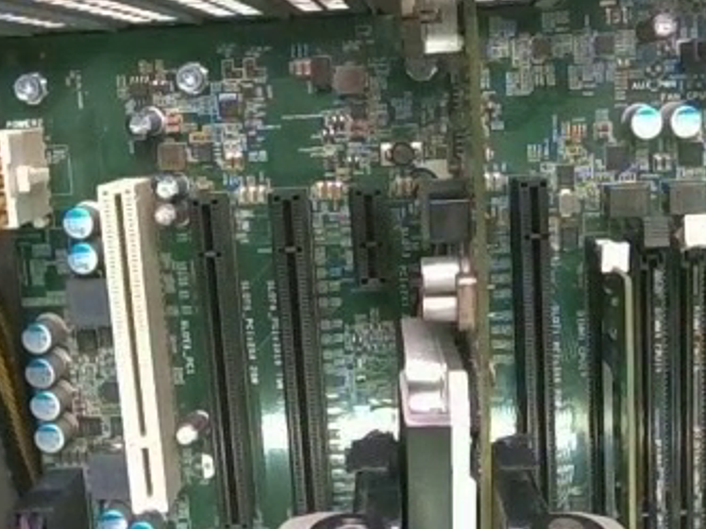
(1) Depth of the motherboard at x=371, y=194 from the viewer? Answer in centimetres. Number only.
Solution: 20.7
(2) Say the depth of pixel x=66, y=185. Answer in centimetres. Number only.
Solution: 22.2
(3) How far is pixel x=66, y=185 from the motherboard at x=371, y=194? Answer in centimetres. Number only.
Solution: 8.0
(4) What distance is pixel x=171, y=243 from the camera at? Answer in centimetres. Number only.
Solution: 22.1
